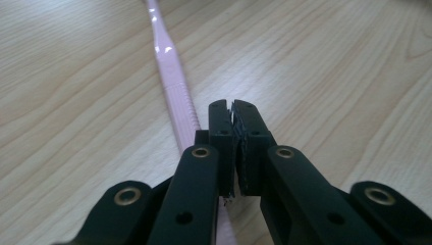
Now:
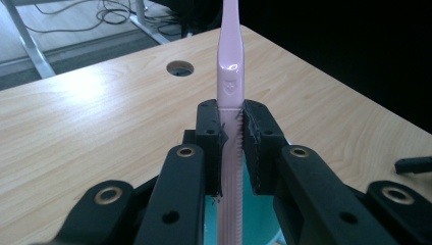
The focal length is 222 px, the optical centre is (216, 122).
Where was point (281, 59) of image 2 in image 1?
out of view
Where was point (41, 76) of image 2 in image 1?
out of view
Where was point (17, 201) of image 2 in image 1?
out of view
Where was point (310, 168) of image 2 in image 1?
on the gripper
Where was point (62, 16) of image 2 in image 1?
out of view
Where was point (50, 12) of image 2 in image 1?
out of view
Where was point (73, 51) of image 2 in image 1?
out of view
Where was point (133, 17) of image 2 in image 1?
out of view
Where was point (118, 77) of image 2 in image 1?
out of view
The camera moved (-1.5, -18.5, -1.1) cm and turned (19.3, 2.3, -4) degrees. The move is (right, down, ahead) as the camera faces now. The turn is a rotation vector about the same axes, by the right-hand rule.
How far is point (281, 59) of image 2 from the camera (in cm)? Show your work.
Same point in image 1: out of view, so can't triangulate
Estimated depth ≈ 47.2 cm
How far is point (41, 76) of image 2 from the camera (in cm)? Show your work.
Same point in image 1: out of view, so can't triangulate
Estimated depth ≈ 112.1 cm
